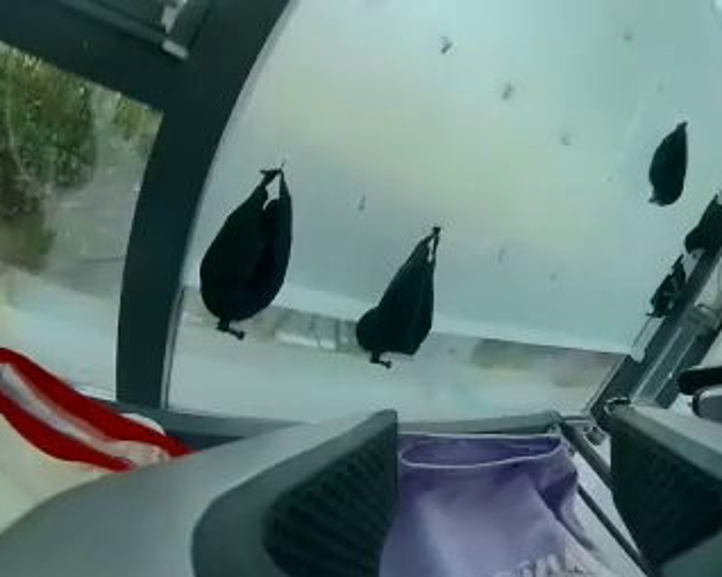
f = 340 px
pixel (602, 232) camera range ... 784 mm
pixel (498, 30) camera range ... 477 mm
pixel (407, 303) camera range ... 663 mm
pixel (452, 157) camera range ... 597 mm
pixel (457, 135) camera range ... 574 mm
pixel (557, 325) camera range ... 932 mm
